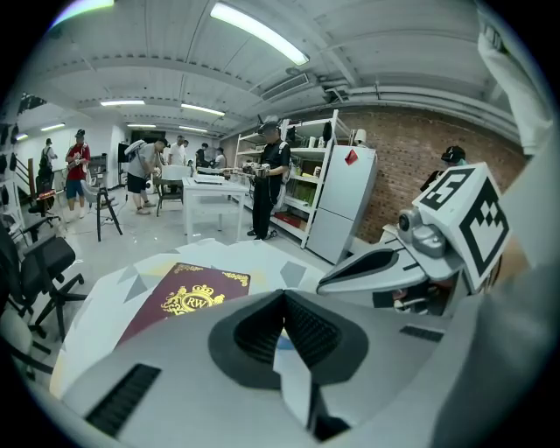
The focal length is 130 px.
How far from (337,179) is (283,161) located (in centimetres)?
68.5

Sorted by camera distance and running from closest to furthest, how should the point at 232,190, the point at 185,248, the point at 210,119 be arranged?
the point at 185,248, the point at 232,190, the point at 210,119

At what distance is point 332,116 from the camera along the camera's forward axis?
1.93 metres

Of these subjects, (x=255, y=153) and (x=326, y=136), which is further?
(x=255, y=153)

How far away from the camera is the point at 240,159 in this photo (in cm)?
393.2

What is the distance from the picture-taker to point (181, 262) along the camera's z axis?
275 mm

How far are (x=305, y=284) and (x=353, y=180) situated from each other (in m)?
1.47

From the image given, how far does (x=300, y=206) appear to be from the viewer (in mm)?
1934

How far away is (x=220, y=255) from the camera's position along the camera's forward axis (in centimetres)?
34.0

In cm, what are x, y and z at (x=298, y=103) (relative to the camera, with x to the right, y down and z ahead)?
(39.0, -247.2, 210.2)

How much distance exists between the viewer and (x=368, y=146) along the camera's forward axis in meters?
1.61

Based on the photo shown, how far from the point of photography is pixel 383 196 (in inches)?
61.87

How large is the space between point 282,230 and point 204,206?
5.097 ft

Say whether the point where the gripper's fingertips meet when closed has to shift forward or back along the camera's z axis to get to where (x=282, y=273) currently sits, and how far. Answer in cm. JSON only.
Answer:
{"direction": "forward", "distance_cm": 21.5}

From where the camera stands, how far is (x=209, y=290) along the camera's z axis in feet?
0.60

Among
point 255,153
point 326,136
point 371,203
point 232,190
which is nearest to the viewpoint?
point 232,190

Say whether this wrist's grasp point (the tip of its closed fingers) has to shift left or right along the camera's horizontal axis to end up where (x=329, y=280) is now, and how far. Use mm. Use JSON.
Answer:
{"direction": "right", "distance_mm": 46}

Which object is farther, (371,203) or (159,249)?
(371,203)

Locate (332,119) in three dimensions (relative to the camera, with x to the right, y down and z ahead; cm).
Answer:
(66.6, -134.4, 134.3)

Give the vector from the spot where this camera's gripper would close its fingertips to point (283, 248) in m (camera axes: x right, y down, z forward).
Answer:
(0.055, 0.288, 1.798)

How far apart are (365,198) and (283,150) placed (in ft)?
3.83

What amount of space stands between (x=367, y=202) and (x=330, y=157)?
2.821 ft

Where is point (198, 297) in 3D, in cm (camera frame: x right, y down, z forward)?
(-12.3, 11.0, 16.6)

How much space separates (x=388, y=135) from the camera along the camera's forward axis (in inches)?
53.55

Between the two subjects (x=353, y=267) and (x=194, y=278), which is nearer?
(x=353, y=267)

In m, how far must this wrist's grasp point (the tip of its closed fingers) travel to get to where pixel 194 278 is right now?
0.18

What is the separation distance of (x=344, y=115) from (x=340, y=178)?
1.45 meters
